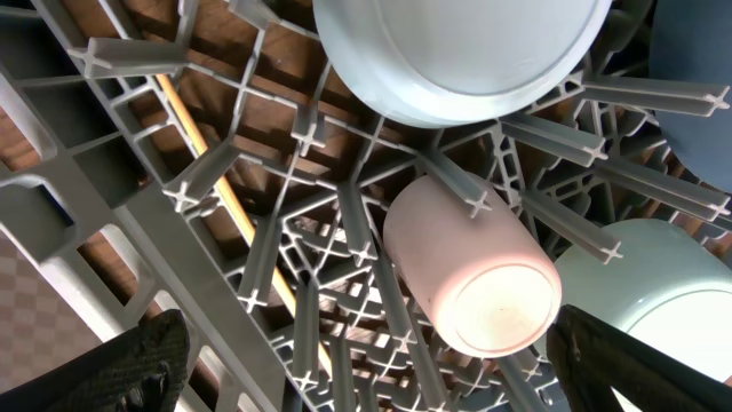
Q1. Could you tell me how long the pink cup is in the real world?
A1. Measured end to end, the pink cup is approximately 99mm.

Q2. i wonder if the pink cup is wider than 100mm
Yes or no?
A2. no

